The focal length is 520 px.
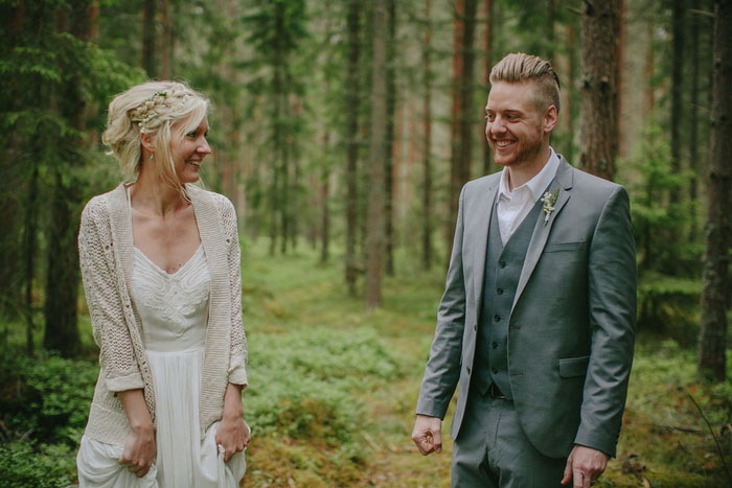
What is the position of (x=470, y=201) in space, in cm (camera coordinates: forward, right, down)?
(286, 57, -23)

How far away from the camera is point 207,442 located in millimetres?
2521

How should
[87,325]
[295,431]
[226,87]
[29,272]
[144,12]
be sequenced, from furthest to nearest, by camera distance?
[226,87] > [144,12] > [87,325] > [29,272] > [295,431]

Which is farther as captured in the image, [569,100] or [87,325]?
[569,100]

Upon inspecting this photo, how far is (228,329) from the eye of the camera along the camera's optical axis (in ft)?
8.69

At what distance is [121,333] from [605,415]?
7.18 ft

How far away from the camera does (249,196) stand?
2228 cm

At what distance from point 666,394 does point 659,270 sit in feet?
17.5

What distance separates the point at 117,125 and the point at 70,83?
472 centimetres

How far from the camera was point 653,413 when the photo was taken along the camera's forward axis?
6.38m

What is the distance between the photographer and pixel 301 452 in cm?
486

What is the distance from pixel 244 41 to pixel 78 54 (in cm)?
1463

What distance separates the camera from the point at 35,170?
6035 millimetres

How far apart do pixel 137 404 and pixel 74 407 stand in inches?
140

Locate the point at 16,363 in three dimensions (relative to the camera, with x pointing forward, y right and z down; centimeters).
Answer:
(617, -412, 140)

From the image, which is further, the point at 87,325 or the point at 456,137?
the point at 456,137

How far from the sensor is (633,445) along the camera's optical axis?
5.25 metres

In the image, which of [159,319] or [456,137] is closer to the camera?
[159,319]

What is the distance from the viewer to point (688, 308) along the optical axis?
34.1ft

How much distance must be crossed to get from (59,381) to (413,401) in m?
4.26

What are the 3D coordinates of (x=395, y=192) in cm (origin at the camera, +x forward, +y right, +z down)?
(2552, 145, -250)

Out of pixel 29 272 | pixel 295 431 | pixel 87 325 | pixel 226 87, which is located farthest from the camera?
pixel 226 87

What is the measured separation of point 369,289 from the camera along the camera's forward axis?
13625 mm
